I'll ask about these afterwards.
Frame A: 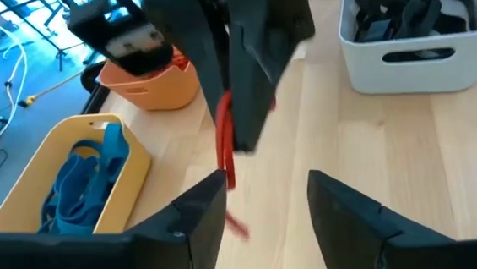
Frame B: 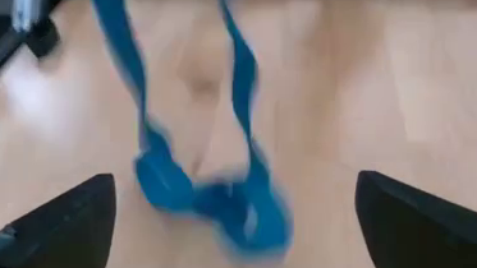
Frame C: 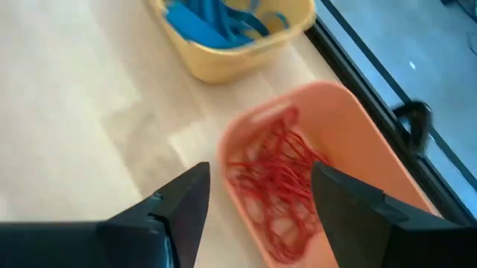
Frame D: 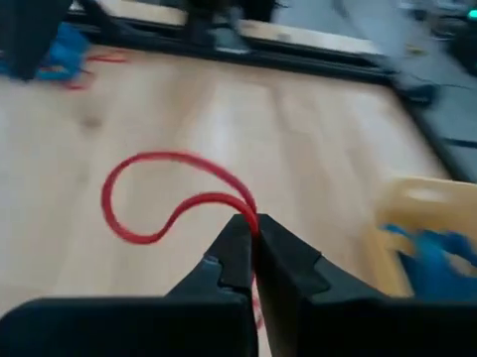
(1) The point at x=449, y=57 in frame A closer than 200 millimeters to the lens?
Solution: no
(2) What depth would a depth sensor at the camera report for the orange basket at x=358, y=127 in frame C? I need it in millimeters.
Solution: 234 millimeters
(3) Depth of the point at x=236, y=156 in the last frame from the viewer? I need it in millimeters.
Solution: 412 millimeters
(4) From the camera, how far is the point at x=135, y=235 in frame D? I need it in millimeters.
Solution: 309 millimeters
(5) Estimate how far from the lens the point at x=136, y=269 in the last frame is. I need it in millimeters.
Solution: 287 millimeters
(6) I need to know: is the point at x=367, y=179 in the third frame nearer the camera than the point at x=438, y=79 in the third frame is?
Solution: yes
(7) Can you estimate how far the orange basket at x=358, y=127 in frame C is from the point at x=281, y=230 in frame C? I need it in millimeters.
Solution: 128 millimeters
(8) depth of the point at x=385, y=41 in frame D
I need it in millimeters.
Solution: 3077 millimeters
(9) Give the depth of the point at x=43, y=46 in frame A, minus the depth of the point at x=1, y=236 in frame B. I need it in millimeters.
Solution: 3452 millimeters
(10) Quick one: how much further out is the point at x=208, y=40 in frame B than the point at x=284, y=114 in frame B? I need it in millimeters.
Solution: 86 millimeters
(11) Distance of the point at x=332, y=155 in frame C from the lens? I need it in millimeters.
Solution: 275 millimeters
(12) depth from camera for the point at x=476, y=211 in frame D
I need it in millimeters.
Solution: 351 millimeters
